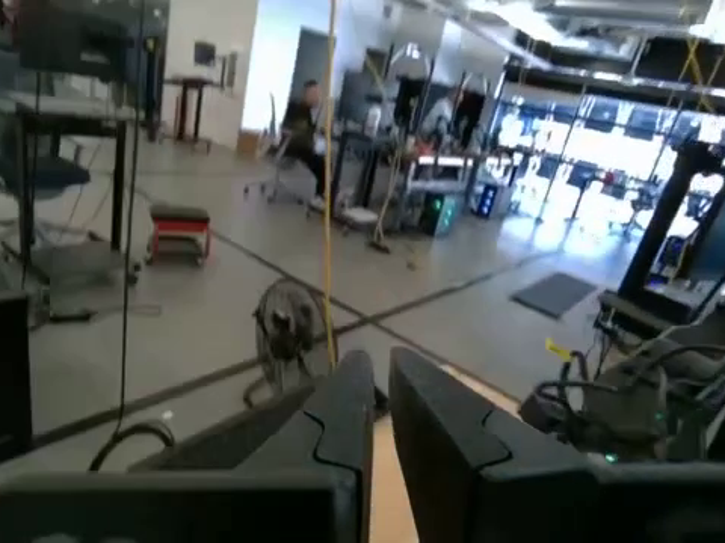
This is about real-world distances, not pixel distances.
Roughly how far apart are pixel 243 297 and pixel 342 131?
2127mm

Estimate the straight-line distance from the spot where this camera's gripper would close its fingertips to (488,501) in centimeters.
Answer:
5.4

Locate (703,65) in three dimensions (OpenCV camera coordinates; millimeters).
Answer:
(3261, -1981, 4888)

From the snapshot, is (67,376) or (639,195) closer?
(67,376)

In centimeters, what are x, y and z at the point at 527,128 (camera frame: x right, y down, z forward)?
(176.8, -153.7, 538.5)

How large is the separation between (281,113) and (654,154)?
3.963m

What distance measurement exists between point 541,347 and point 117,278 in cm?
273.7

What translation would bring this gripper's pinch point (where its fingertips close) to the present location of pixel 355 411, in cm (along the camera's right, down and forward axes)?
(-0.4, 0.1, -3.6)

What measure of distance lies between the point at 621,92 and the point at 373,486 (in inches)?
221.63

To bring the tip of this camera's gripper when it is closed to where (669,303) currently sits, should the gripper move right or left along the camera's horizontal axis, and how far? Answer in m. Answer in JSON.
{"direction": "right", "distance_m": 0.718}

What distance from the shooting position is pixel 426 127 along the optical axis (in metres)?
4.971

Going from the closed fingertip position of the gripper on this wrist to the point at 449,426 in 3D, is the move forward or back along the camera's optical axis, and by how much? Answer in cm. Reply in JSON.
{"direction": "back", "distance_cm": 4.0}

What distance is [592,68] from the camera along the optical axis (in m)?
5.310

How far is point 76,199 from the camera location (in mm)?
3370

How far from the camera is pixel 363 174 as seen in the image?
4969 millimetres

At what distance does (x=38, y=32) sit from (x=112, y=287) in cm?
131.8

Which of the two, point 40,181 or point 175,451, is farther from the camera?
point 40,181

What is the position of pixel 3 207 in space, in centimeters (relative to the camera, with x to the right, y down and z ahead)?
(-235.4, -42.2, 303.4)

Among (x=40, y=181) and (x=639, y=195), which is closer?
(x=40, y=181)

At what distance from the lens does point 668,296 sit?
119.7cm

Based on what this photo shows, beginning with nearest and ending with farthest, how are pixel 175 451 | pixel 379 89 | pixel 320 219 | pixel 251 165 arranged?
pixel 175 451
pixel 379 89
pixel 320 219
pixel 251 165

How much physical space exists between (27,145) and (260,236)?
2048 millimetres

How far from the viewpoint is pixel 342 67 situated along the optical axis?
4.979 m

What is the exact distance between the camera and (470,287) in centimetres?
409.4

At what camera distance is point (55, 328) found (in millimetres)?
2208

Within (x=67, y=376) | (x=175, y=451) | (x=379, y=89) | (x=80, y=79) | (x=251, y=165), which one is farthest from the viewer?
(x=251, y=165)

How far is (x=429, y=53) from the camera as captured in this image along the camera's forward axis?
514.8cm
